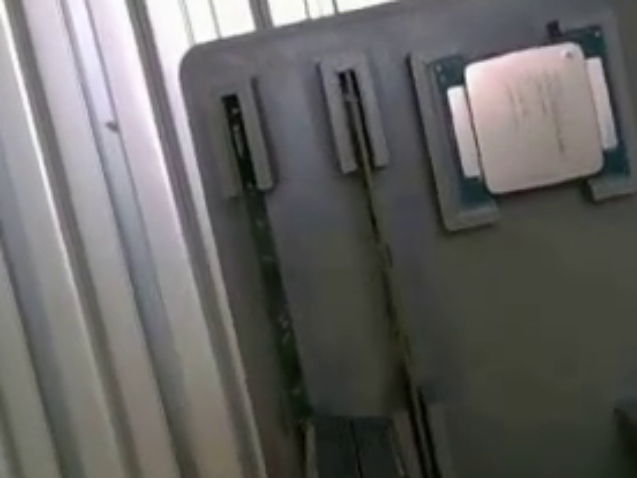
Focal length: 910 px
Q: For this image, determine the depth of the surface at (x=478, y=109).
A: Roughly 282 mm from the viewpoint.
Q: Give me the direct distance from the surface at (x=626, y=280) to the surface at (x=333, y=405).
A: Somewhere around 104 mm.
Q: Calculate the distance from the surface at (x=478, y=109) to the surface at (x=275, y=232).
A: It comes to 76 mm.
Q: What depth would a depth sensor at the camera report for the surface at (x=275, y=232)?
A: The depth is 300 mm.
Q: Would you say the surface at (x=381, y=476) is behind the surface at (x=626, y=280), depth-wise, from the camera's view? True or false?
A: False
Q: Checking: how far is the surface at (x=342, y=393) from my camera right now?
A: 306 mm or so.
